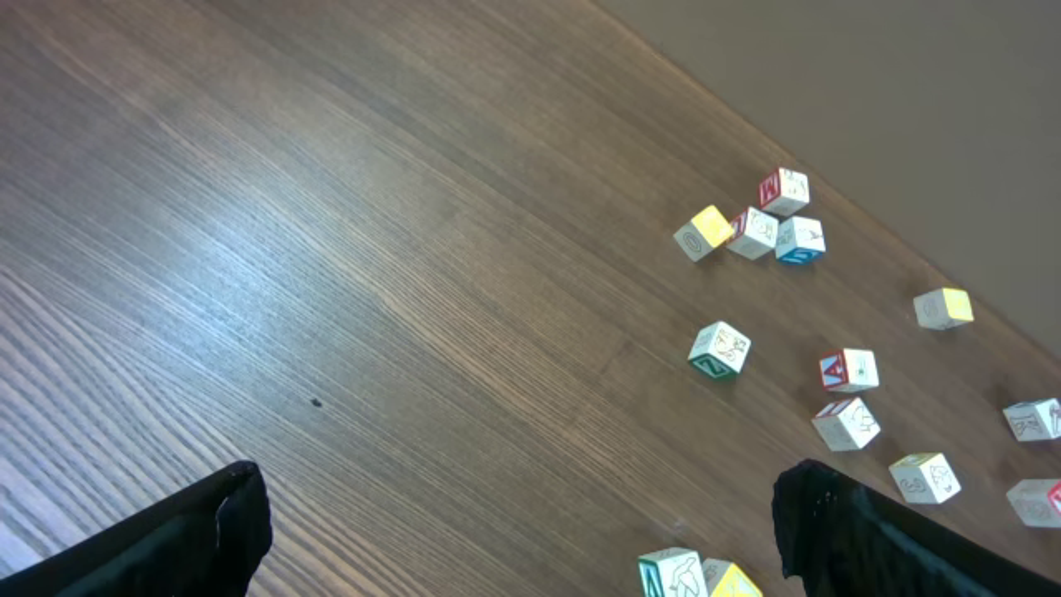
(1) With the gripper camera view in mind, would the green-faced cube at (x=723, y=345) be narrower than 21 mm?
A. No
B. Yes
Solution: A
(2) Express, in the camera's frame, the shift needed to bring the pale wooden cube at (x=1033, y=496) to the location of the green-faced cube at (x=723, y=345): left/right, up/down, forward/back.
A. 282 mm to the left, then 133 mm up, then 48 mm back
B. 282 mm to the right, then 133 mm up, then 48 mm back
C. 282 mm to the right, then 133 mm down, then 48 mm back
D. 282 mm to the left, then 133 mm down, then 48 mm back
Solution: A
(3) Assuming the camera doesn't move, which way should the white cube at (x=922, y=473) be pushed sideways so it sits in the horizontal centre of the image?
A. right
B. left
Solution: B
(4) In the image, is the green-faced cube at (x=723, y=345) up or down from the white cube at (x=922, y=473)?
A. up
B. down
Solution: A
